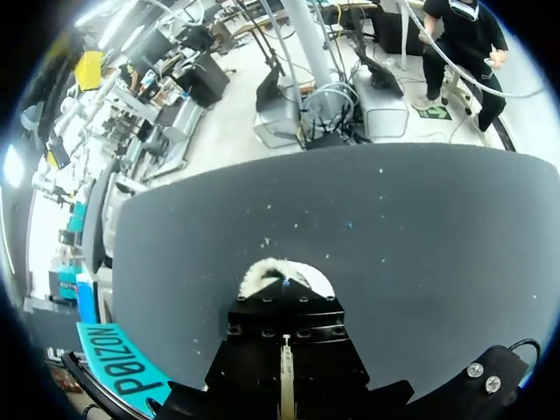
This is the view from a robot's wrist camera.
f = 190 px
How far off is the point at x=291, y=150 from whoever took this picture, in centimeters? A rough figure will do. about 100 cm
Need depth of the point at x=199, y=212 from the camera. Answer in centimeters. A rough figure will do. about 25 cm
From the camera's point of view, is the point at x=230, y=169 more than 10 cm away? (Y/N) Y
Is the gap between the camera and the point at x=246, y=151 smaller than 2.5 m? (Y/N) Y
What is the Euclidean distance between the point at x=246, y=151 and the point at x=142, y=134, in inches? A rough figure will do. about 60 in
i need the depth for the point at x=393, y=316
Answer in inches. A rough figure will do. about 5 in
